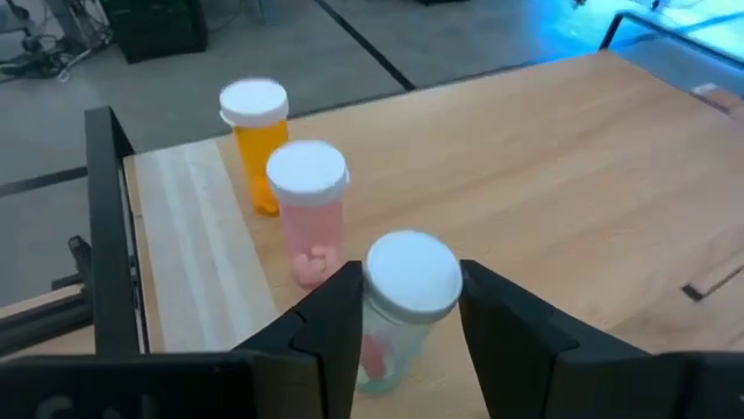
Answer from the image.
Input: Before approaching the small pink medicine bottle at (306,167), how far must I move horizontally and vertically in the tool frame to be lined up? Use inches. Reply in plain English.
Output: To line the gripper up with the small pink medicine bottle at (306,167) in its own frame, it should move 1.3 in left and 1.0 in up.
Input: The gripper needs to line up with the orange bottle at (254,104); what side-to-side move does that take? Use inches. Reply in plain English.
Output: In the left-right direction, the orange bottle at (254,104) is displaced from the claw by 2.3 in left.
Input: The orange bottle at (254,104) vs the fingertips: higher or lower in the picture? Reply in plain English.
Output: The orange bottle at (254,104) is higher in the picture.
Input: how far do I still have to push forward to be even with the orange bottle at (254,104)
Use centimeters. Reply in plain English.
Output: The approach-axis offset between the TCP and the orange bottle at (254,104) is 6.1 cm.
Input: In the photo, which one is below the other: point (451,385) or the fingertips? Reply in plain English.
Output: In the photo, point (451,385) is below the fingertips.
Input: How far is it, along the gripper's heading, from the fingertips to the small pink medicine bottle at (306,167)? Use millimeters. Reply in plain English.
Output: Moving straight along its axis, the tool tip reaches the level of the small pink medicine bottle at (306,167) after 28 mm.
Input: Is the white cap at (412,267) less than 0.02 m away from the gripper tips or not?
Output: Yes
